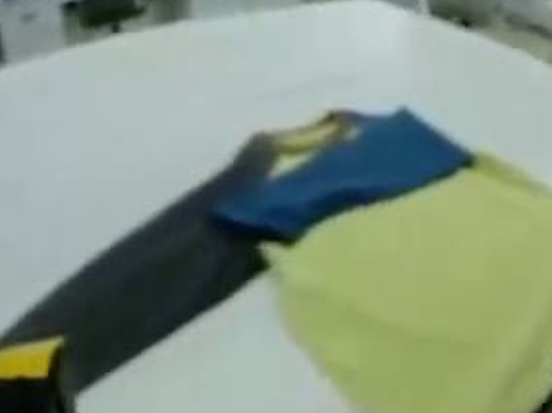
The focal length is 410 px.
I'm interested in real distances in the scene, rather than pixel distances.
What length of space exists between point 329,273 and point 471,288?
5.09 inches

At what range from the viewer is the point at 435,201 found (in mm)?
428

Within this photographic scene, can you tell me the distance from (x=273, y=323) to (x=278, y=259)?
0.063m

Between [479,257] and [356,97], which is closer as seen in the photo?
[479,257]

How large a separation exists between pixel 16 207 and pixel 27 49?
203.9 centimetres

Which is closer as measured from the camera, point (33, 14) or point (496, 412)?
point (496, 412)

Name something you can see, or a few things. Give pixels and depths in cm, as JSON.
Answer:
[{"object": "grey sleeve", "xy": [132, 282], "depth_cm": 35.0}, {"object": "garment", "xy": [441, 282], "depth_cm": 33.9}]

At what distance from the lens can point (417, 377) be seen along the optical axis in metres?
0.269

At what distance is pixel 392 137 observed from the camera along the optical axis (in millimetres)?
525

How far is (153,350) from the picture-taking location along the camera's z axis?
11.71 inches

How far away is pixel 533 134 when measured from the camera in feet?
1.813

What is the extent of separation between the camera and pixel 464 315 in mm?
309

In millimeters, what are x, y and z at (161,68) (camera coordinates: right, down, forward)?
(-235, -273, 771)

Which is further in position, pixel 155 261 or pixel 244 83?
pixel 244 83

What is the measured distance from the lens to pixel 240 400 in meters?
0.266

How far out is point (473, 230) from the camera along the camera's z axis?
389mm

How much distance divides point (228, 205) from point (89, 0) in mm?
3173

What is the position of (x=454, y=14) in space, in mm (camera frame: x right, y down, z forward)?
(1619, -1751, 3207)
